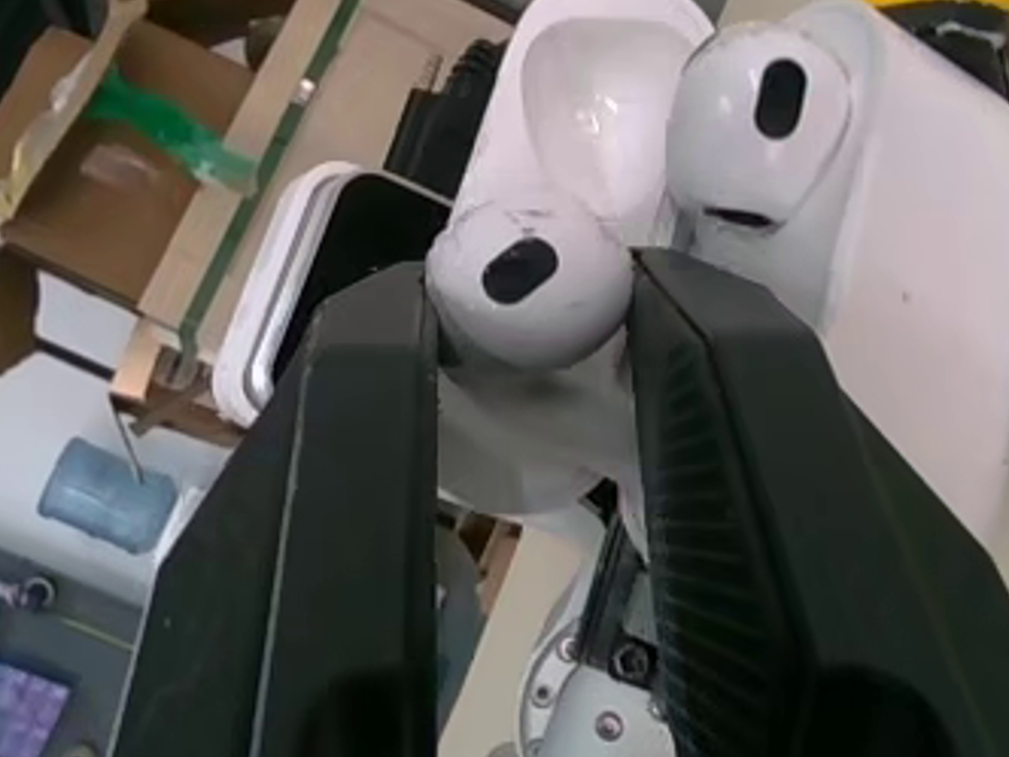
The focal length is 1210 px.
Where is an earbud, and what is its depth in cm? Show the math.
Location: (533, 278)
Endpoints: (430, 281), (630, 281)
Span in pixels = 630 − 430 = 200 px
Physical span ≈ 1.6 cm
Distance from the camera = focal length × physical span / span in pixels = 1210 × 1.6 / 200 = 9.7 cm
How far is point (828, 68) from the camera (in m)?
0.112
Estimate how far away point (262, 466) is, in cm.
7.2
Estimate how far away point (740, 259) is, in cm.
11.5
